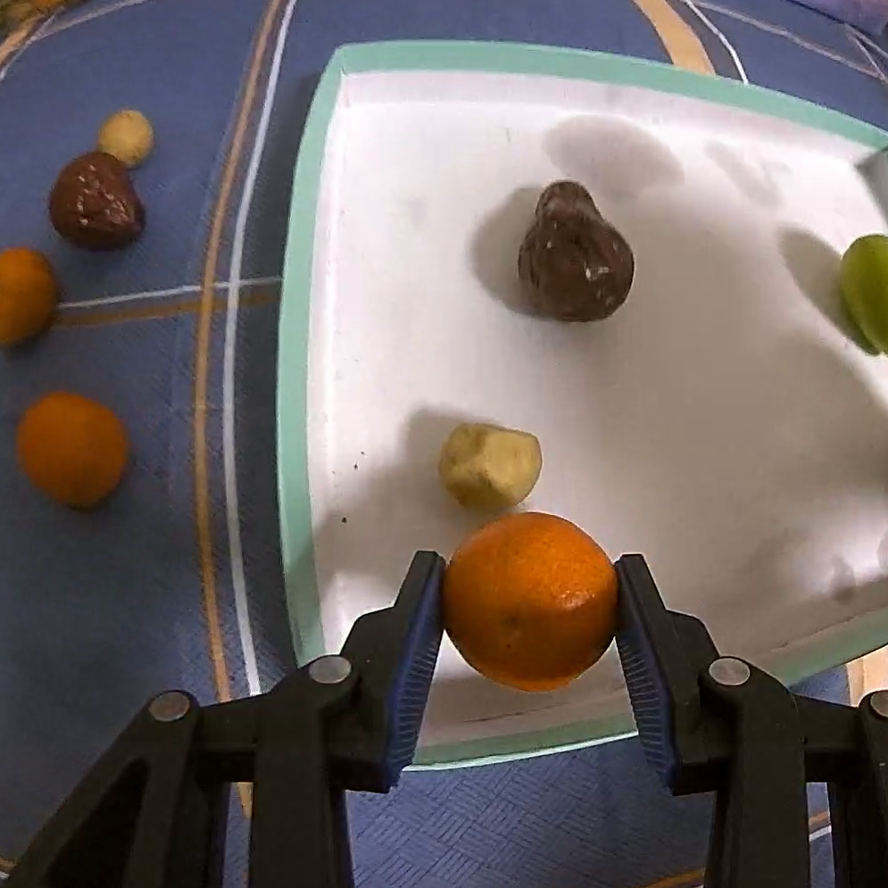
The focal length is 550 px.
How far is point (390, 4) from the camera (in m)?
0.212
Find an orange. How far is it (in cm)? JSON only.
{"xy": [530, 589], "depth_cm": 10.0}
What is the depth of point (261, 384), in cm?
15.1
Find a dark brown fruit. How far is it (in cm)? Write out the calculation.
Position in the image: (575, 262)
Opposite edges: (525, 236), (633, 277)
Span in pixels = sqrt((633 - 525)**2 + (277 - 236)**2) = 116 px
True span ~ 3.4 cm
Distance from the camera = focal length * true span / span in pixels = 550 * 3.4 / 116 = 16.1 cm
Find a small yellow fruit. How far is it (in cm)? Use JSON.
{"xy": [128, 134], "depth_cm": 15.0}
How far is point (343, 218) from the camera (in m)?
0.170
